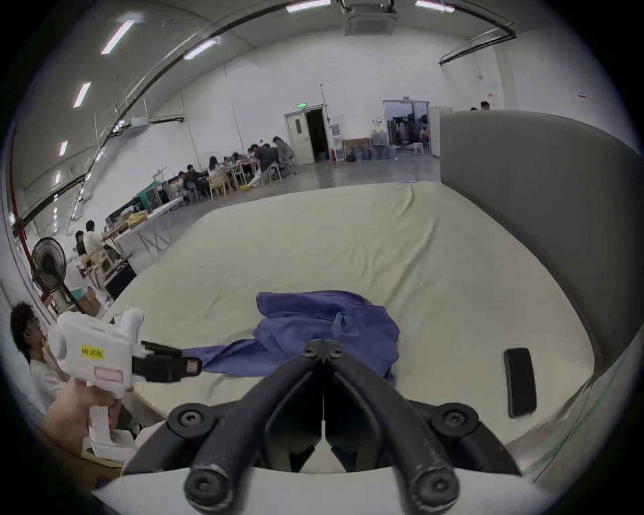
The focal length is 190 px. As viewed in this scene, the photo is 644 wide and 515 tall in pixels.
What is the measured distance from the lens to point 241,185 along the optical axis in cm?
521.0

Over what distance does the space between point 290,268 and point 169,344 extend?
458 millimetres

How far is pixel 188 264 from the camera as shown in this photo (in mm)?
782

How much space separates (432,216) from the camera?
0.74 meters

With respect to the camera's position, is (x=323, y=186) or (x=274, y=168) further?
(x=274, y=168)

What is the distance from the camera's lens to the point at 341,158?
608.1 cm

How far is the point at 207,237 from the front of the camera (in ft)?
3.30

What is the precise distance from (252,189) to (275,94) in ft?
13.11

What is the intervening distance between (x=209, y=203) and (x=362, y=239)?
210.71 inches

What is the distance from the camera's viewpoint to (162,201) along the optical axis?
5885 millimetres

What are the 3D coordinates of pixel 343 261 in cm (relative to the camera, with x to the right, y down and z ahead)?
(6.7, 1.1, 59.4)

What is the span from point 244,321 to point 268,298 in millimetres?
103

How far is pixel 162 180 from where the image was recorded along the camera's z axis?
23.712ft

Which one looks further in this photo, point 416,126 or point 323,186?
point 416,126

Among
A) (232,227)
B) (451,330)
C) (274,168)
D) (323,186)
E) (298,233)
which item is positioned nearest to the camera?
(451,330)

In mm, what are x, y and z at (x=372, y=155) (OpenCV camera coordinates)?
(1620, -3265, 5417)

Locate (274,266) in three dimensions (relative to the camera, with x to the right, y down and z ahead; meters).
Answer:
(-0.162, 0.028, 0.639)

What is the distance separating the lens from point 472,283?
16.00 inches

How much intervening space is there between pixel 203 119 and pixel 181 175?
3.06m

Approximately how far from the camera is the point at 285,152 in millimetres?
4904

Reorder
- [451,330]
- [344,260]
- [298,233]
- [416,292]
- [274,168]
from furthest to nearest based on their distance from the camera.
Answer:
[274,168] → [298,233] → [344,260] → [416,292] → [451,330]

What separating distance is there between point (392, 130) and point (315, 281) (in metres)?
7.35

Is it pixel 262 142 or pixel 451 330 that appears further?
pixel 262 142
